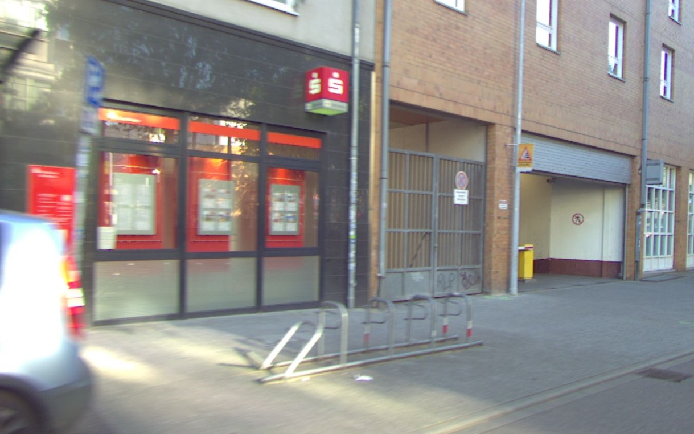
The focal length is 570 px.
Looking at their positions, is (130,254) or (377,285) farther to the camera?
(377,285)

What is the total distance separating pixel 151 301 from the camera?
8.24m

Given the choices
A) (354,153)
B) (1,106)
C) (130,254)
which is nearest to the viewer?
(1,106)

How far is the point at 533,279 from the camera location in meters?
16.0

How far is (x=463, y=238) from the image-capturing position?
13.8m

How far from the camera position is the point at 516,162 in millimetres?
13405

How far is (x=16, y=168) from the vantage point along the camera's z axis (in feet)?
23.2

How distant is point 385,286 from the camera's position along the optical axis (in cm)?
1114

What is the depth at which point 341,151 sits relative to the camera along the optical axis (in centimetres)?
1017

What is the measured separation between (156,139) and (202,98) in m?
1.32

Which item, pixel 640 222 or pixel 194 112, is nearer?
pixel 194 112

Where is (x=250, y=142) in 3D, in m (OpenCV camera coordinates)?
(-1.66, -1.24, 9.91)

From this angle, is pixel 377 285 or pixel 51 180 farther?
pixel 377 285

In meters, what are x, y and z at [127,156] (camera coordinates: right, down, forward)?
(-3.15, -0.84, 8.34)

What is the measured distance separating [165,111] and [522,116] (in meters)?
8.81

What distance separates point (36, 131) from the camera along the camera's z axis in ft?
23.5

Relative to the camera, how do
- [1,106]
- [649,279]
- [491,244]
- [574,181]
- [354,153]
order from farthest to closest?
[574,181] > [649,279] > [491,244] > [354,153] > [1,106]

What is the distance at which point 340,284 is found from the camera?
33.4 ft

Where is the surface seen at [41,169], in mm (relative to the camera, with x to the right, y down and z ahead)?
(-3717, -549, 7100)

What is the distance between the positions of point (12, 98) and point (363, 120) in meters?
5.59

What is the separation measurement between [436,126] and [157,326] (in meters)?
9.24

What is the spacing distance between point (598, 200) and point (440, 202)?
347 inches

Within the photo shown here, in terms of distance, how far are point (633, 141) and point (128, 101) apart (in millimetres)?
15377
